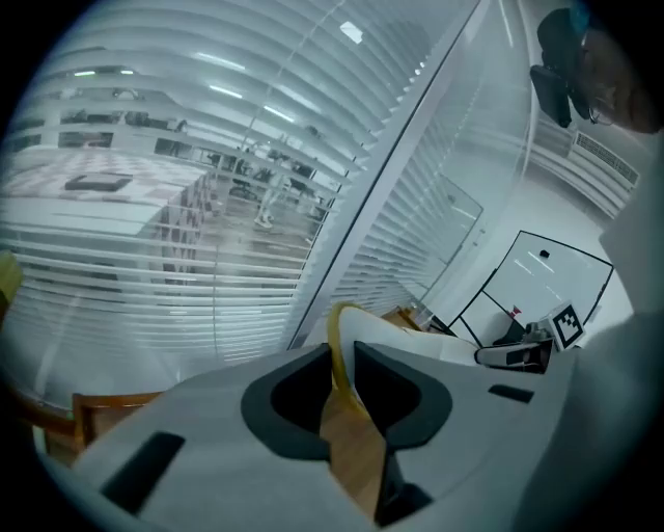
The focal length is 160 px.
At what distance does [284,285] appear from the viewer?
272 millimetres

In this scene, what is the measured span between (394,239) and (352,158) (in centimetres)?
22.6

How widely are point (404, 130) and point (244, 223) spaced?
10.15 inches

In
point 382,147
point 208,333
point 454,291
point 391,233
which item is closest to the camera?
point 382,147

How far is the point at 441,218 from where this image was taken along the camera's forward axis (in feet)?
1.464

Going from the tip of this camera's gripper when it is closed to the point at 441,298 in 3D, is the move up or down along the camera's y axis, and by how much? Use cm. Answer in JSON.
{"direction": "down", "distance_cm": 31.3}

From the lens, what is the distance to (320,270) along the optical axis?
0.281 metres

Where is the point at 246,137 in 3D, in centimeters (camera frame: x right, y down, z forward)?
(-9.4, -13.4, 12.3)

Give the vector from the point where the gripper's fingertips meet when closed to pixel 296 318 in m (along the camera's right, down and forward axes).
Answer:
(-0.097, 0.063, 0.222)

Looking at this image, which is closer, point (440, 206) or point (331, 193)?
point (331, 193)

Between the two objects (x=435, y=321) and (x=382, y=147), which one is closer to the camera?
(x=382, y=147)

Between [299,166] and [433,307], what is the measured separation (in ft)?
6.000

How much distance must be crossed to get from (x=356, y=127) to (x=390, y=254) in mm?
299

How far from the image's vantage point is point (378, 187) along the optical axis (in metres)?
0.216

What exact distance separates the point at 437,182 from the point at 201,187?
0.458 metres

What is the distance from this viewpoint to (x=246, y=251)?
203mm

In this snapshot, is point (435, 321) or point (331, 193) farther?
point (435, 321)

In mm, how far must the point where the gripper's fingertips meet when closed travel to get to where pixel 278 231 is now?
170

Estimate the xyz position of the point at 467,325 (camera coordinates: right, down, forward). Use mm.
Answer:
(1619, 740, 1534)

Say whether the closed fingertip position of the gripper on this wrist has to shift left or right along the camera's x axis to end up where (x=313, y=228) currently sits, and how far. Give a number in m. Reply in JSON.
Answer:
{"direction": "left", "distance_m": 0.043}

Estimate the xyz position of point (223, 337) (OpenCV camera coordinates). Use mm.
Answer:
(-229, 145, 262)

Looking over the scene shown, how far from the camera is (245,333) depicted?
287mm

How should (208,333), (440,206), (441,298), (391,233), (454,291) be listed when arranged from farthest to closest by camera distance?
(454,291)
(441,298)
(440,206)
(391,233)
(208,333)

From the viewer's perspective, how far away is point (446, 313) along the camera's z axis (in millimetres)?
1993

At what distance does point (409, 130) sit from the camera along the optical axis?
175 mm

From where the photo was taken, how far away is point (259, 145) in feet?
0.445

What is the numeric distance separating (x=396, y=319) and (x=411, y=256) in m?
0.206
